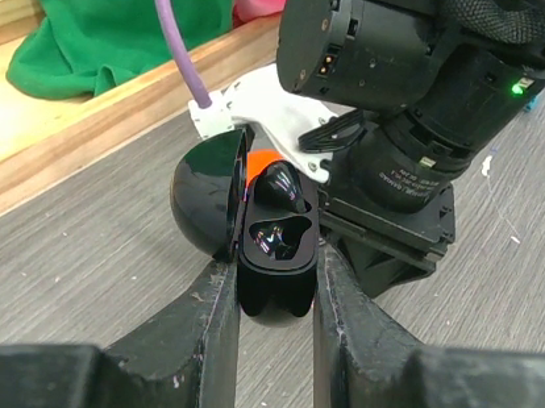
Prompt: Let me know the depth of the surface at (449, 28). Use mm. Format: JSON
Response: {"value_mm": 198}

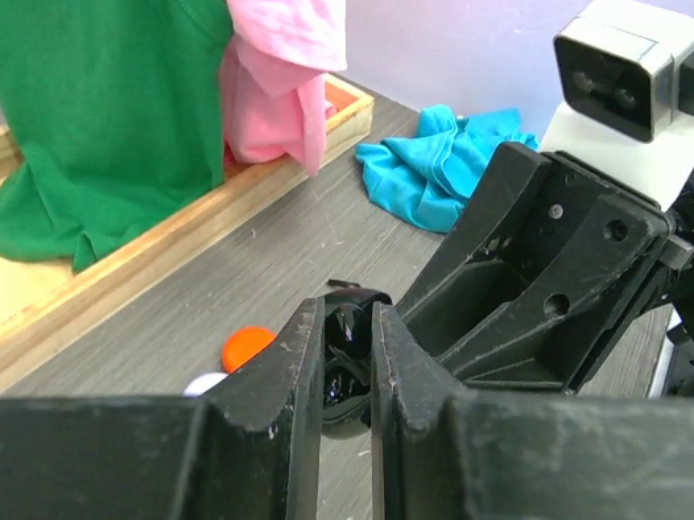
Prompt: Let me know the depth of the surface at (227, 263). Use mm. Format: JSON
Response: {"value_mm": 502}

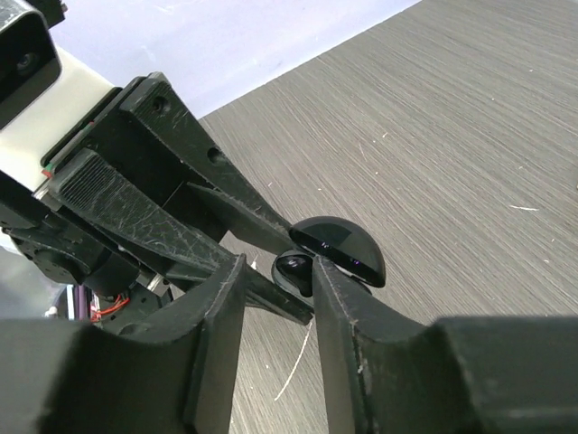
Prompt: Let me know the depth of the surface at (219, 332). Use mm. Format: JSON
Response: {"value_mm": 97}

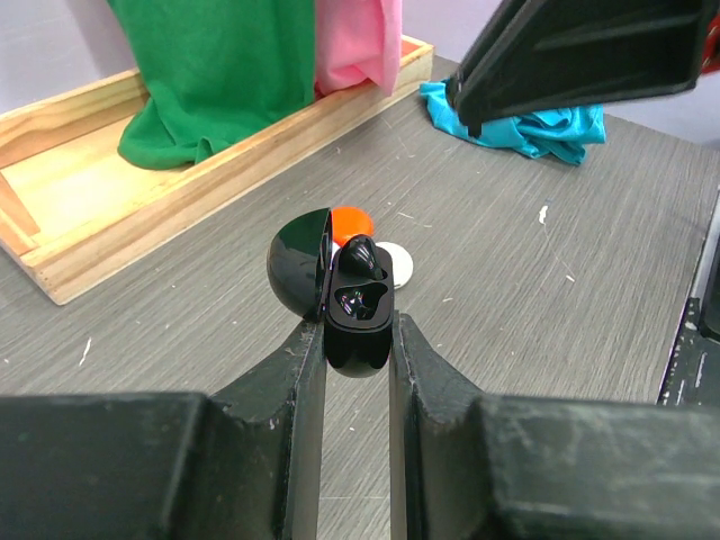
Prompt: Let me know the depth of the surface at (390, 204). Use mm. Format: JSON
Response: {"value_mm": 472}

